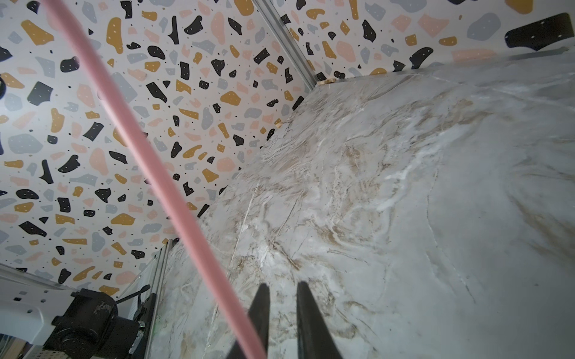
- As seen in the photo, which lies farther from the camera: the surface at (308, 91) or the surface at (122, 160)?
- the surface at (308, 91)
- the camera and the surface at (494, 254) more than 0.1 meters apart? Return a boolean.
- true
- How far is the surface at (308, 91) away from the surface at (242, 104) (m)? Round it.
- about 0.25 meters
- closer to camera: the surface at (332, 198) or the surface at (172, 17)?
- the surface at (332, 198)
- Under 0.36 meters from the camera, the surface at (242, 104)? Return a boolean.
- false
- What distance is the surface at (123, 309) from the camera at (m)? Round it.
- about 0.59 meters
